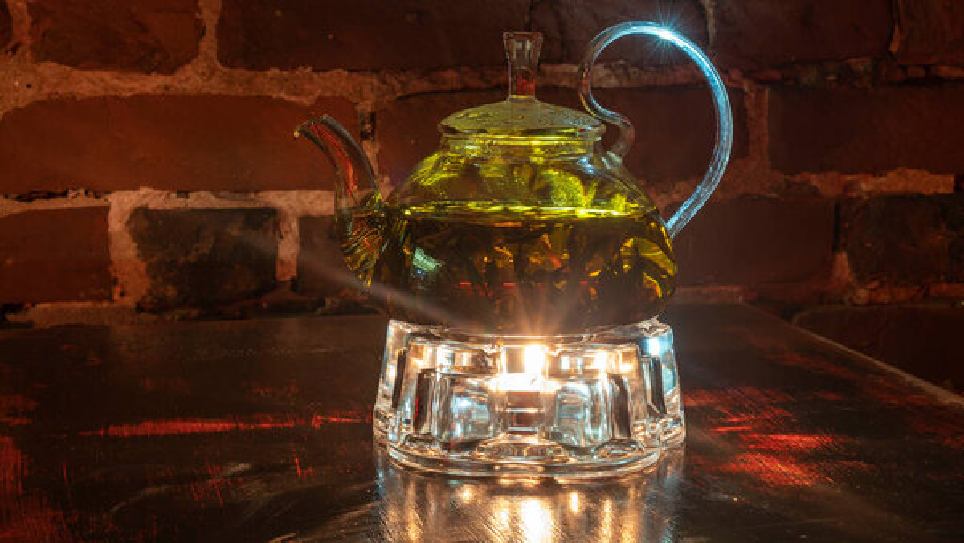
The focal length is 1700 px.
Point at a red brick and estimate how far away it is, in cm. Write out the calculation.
Location: (649, 113)
Opposite edges: (376, 126), (746, 129)
Span in pixels = sqrt((746 - 376)^2 + (129 - 126)^2) = 370 px
True span: about 23.4 cm
Depth = focal length * true span / span in pixels = 1700 * 23.4 / 370 = 107.5 cm
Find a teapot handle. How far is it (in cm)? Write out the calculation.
Location: (632, 132)
Opposite edges: (611, 26), (712, 193)
Span in pixels = sqrt((712 - 611)^2 + (193 - 26)^2) = 195 px
True span: about 8.5 cm
Depth = focal length * true span / span in pixels = 1700 * 8.5 / 195 = 74.1 cm
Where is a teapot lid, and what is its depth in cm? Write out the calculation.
Location: (522, 103)
Opposite edges: (445, 118), (604, 127)
Span in pixels = sqrt((604 - 445)^2 + (127 - 118)^2) = 159 px
True span: about 6.6 cm
Depth = focal length * true span / span in pixels = 1700 * 6.6 / 159 = 70.6 cm
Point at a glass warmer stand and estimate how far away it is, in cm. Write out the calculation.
Location: (529, 400)
Opposite edges: (378, 400), (680, 400)
Span in pixels = 680 - 378 = 302 px
True span: about 12.2 cm
Depth = focal length * true span / span in pixels = 1700 * 12.2 / 302 = 68.7 cm
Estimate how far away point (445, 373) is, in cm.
69.5
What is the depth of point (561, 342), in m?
0.693
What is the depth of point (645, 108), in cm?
107.6
